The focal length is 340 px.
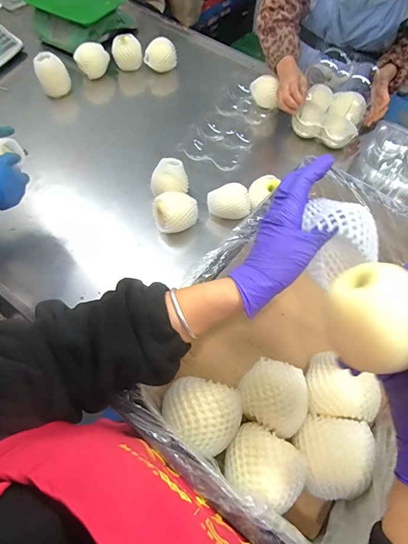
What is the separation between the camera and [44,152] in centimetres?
98.6

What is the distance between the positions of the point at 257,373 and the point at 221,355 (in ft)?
0.297

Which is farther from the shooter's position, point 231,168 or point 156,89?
point 156,89

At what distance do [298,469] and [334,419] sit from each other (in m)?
0.074

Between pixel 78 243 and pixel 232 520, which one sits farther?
pixel 78 243

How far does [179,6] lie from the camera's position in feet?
5.222

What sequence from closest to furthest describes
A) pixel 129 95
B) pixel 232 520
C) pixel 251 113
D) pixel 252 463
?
pixel 232 520, pixel 252 463, pixel 251 113, pixel 129 95

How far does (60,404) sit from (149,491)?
0.419 feet

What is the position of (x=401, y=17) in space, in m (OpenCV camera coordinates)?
(0.518, -0.663, 0.900)

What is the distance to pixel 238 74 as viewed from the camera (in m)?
1.086

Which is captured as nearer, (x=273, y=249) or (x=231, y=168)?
(x=273, y=249)

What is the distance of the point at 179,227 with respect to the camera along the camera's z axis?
0.816 m

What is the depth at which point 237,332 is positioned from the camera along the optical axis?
52.0 cm

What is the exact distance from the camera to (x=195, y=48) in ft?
4.081

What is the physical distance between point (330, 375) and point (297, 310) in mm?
141

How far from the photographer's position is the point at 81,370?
318 mm

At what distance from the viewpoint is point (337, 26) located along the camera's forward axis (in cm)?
93.8

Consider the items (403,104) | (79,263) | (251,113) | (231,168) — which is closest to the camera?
(79,263)

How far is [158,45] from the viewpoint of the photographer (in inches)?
43.62

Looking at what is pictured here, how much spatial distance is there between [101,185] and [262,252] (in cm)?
68.8

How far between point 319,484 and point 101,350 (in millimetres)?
296

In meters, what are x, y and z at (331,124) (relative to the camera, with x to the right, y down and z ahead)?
(0.351, -0.402, 0.934)

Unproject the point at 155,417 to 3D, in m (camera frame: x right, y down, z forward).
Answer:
(-0.052, 0.157, 0.354)
